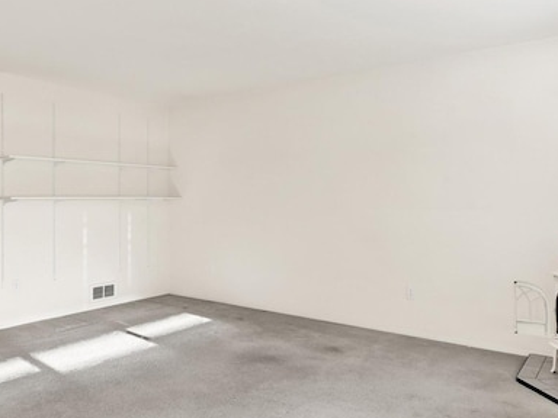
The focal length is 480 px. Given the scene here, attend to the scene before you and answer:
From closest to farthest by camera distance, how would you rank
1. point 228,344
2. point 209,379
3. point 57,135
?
point 209,379 → point 228,344 → point 57,135

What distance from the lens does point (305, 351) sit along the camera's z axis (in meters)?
4.11

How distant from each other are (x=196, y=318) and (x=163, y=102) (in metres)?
2.93

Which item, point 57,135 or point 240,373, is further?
point 57,135

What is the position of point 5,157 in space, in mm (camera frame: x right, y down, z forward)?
(-2742, -515, 4659)

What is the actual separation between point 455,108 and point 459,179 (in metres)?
0.64

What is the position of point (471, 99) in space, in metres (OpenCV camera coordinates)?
(1.68, -0.96, 4.32)

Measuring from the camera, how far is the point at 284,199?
5.46m

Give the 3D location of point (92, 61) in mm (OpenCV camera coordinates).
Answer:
(-1750, -1378, 4417)

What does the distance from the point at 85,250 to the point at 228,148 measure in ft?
6.91

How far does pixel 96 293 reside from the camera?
18.3 ft

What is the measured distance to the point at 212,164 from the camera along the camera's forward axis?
611cm

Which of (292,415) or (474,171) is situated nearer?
(292,415)

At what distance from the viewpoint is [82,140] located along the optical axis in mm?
5514

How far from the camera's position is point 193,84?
17.7ft

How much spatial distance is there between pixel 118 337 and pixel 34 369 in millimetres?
954

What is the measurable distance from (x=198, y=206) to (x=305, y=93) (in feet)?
6.82

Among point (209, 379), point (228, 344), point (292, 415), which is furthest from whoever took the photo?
point (228, 344)

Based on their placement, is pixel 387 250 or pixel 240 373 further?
pixel 387 250

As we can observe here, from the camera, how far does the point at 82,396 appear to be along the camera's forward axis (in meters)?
3.03

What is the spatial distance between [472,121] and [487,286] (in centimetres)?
144

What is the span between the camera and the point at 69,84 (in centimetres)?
529

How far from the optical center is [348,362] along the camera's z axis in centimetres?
385
